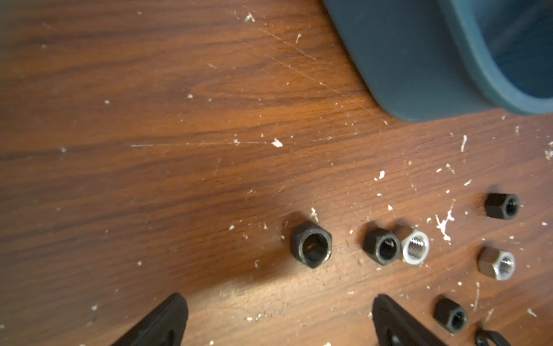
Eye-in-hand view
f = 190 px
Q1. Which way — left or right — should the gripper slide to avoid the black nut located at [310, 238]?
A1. left

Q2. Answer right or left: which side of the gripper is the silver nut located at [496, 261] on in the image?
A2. right

